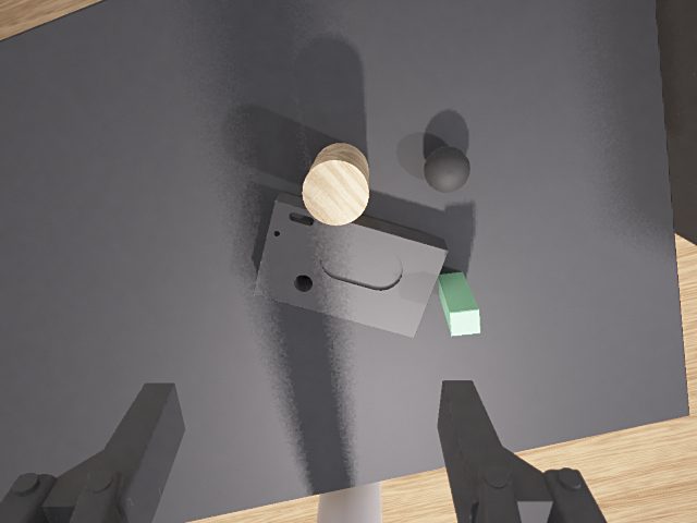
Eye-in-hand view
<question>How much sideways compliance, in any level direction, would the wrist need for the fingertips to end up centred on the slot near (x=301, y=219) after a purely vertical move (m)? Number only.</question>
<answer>0.063</answer>
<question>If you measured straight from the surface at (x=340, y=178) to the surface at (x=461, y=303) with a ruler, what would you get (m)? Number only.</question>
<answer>0.153</answer>
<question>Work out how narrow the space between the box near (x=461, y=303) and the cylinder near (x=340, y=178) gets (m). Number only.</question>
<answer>0.114</answer>
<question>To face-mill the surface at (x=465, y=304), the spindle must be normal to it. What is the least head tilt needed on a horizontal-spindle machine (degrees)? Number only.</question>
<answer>0</answer>
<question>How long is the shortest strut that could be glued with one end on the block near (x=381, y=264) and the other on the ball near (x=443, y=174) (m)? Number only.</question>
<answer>0.047</answer>
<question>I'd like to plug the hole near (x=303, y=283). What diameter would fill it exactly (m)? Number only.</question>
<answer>0.018</answer>
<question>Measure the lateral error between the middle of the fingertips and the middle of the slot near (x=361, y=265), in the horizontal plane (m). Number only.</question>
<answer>0.090</answer>
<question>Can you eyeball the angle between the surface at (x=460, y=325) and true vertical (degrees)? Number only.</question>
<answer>90</answer>
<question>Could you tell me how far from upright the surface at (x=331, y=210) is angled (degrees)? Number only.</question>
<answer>90</answer>
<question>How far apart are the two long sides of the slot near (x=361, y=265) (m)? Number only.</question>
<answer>0.042</answer>
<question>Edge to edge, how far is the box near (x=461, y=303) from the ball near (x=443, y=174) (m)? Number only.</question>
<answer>0.088</answer>
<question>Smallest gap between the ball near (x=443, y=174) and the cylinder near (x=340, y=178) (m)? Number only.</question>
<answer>0.048</answer>
